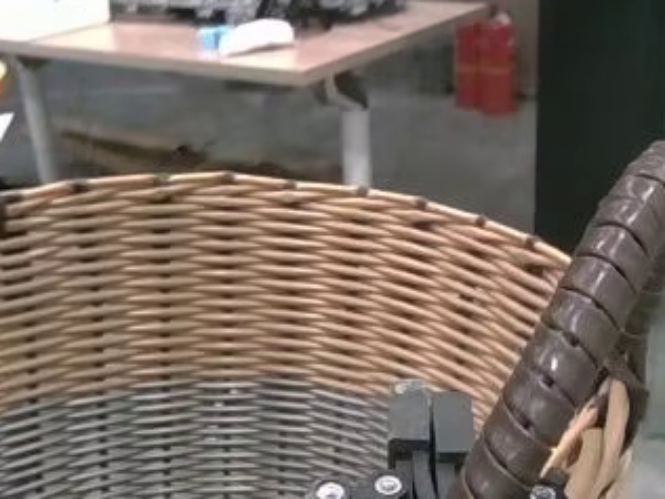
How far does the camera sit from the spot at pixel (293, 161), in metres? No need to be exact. 2.71 metres.
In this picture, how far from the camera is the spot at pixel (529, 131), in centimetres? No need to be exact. 197 centimetres.
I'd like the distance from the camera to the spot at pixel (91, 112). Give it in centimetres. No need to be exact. 304 centimetres.
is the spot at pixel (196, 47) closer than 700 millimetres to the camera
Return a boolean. False
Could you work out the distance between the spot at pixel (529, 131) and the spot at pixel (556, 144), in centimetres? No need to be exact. 16 centimetres.
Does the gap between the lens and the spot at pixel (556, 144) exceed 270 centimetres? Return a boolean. False
